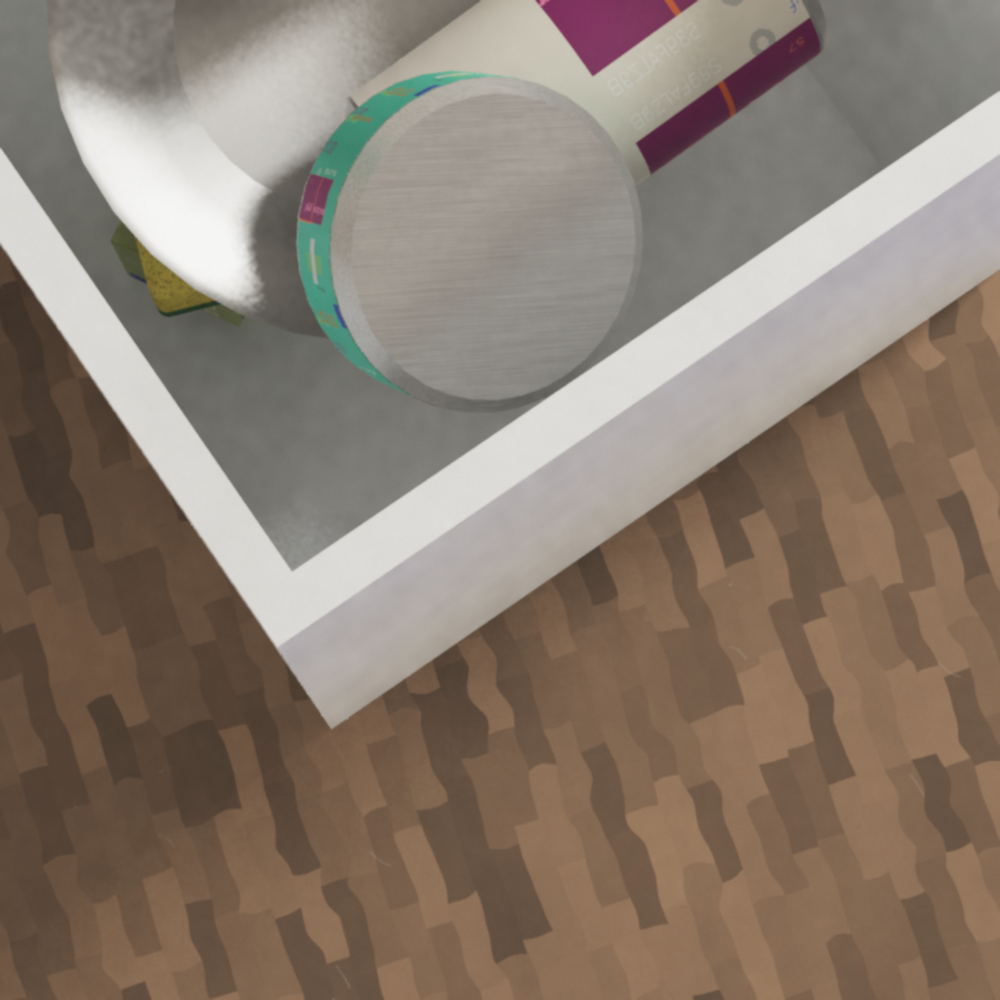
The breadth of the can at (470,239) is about 8.8 centimeters.
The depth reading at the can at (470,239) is 66.1 centimeters.
